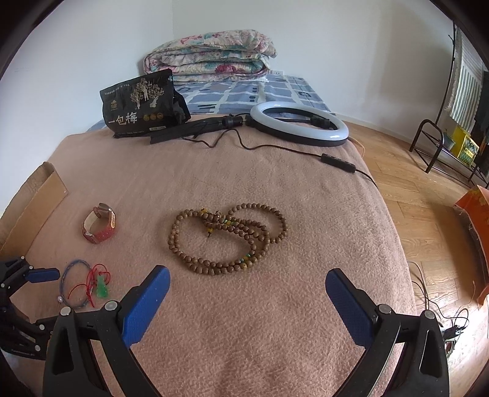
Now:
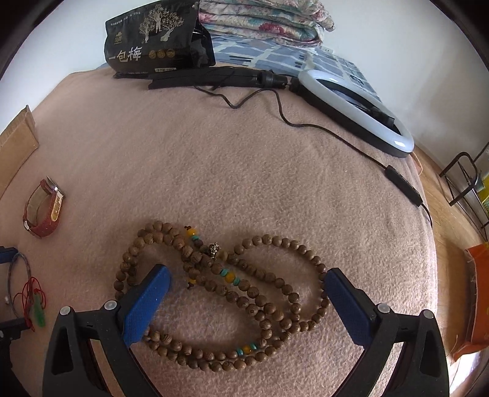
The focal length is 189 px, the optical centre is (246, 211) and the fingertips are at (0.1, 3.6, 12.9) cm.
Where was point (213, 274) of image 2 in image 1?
[220, 225]
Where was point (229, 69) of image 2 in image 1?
[203, 122]
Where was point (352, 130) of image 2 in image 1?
[292, 139]
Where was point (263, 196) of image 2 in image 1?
[238, 189]
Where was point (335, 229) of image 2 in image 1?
[283, 195]
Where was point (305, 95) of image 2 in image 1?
[256, 126]
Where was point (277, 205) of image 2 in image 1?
[247, 192]
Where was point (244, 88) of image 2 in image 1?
[215, 131]
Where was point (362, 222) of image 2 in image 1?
[301, 189]
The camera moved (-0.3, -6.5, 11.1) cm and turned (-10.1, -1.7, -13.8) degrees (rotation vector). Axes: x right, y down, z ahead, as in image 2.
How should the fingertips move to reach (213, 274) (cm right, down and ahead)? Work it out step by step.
In image 1: (220, 225)
Lens distortion: small
Corrected for the turn = (220, 225) rotated by (10.1, 1.7, 13.8) degrees = (227, 186)
Shift in y = 186 - 274 = -88 px
Pixels from centre = 186 - 211 = -25 px
Depth = (focal length × move down - pixels from centre × move ahead) / shift = (189 × (-6.5) - (-25) × 11.1) / (-88) = (-1228.5 - (-277.5)) / (-88) = -951 / (-88) = 10.8 cm
Right of the camera ≈ -2.0 cm
Down from the camera ≈ 3.7 cm
From the fingertips = (right, down, depth) - fingertips = (-2.0, 3.7, 10.8) - (0.1, 3.6, 12.9) = (-2.1, 0.1, -2.1) cm
Is that point where the fingertips would close? maybe
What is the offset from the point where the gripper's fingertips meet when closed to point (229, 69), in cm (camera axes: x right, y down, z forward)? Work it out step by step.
In image 1: (203, 122)
Lens distortion: too large to triangulate
Estimated depth ≈ 21.3 cm
Right of the camera ≈ -2.4 cm
Down from the camera ≈ -20.5 cm
From the fingertips = (right, down, depth) - fingertips = (-2.4, -20.5, 21.3) - (0.1, 3.6, 12.9) = (-2.5, -24.1, 8.4) cm
Is that point where the fingertips would close? no
